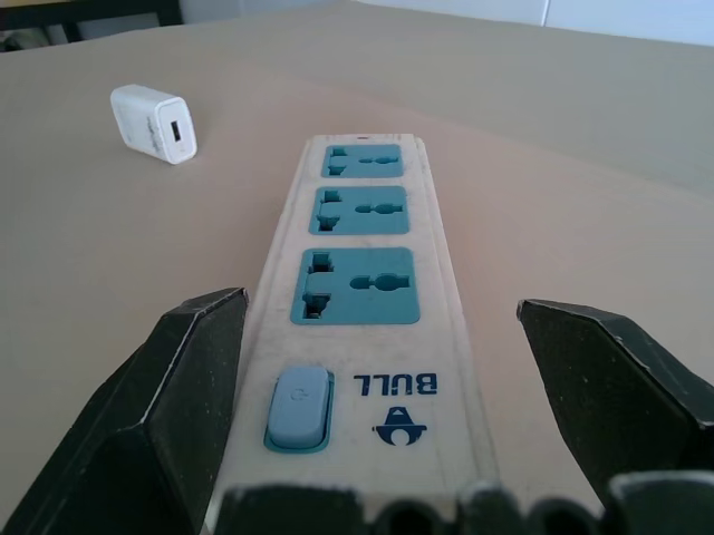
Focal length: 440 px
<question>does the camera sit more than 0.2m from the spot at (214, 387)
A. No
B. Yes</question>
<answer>A</answer>
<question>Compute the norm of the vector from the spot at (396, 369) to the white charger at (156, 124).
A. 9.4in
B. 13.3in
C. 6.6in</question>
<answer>A</answer>
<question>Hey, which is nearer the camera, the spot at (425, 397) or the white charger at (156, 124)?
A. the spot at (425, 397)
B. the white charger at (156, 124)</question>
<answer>A</answer>
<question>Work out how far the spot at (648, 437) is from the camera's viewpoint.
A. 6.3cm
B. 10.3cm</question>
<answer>A</answer>
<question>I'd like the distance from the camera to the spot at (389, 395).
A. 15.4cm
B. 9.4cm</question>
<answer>B</answer>
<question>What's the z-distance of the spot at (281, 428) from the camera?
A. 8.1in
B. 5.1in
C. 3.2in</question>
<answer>C</answer>
